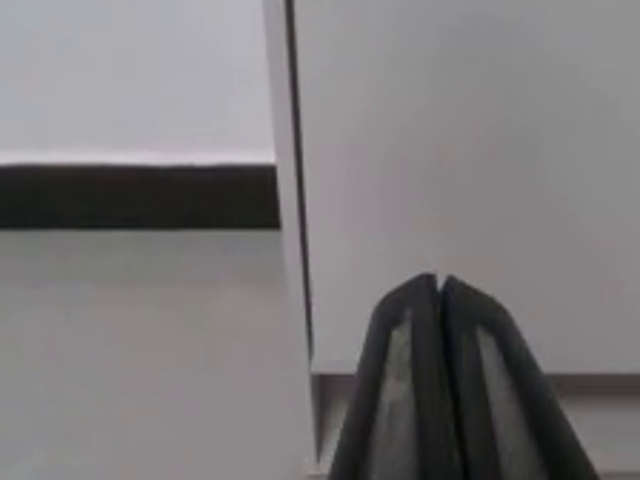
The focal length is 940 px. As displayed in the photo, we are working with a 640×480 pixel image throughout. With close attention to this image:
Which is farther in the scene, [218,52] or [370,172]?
[218,52]

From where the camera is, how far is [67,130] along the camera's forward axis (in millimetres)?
825

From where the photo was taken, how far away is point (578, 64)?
446 millimetres

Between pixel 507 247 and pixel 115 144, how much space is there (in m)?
0.42

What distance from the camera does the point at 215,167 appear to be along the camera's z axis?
33.06 inches

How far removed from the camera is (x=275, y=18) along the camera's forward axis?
42.8 cm

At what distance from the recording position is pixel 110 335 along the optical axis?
0.81 m

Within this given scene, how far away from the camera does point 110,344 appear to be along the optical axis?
808 millimetres

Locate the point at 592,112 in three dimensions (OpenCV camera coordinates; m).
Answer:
(0.134, -0.062, 0.466)

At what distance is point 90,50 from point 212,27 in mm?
102

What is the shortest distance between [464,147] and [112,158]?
0.44 m

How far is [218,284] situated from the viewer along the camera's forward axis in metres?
0.85

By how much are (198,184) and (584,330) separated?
1.305 ft

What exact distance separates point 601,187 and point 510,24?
117 millimetres

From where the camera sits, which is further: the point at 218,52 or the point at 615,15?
the point at 218,52

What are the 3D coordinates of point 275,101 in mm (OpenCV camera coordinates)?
(-22, -65, 459)

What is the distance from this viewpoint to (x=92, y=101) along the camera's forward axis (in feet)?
2.64

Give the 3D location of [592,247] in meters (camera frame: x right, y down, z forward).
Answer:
(0.155, 0.004, 0.532)

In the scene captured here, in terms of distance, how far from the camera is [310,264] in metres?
0.54

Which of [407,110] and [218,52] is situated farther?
[218,52]

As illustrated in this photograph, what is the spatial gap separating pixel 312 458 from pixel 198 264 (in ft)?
0.78
